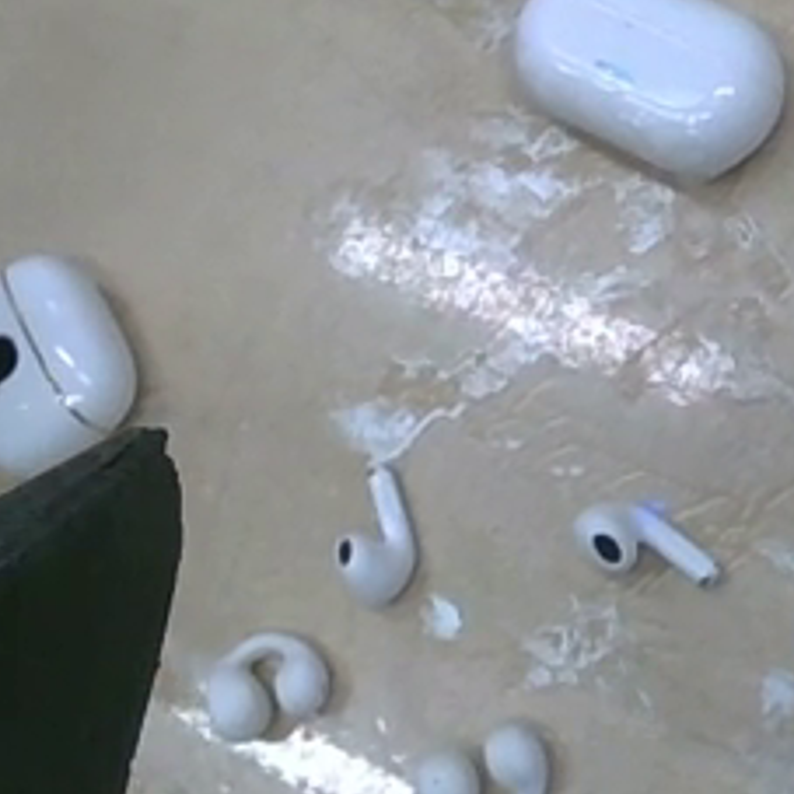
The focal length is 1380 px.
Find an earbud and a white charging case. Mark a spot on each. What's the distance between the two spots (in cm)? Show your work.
Earbud: pixel (449, 792), depth ≈ 28.5 cm
White charging case: pixel (627, 57), depth ≈ 30.9 cm
Gap in the image plane ≈ 16.1 cm
Depth gap = 30.9 − 28.5 = 2.4 cm
Distance = √(gap in the image plane² + depth gap²) = √(16.1² + 2.4²) = 16.3 cm
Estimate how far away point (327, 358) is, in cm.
33.7
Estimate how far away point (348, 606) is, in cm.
31.6
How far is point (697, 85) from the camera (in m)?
0.303
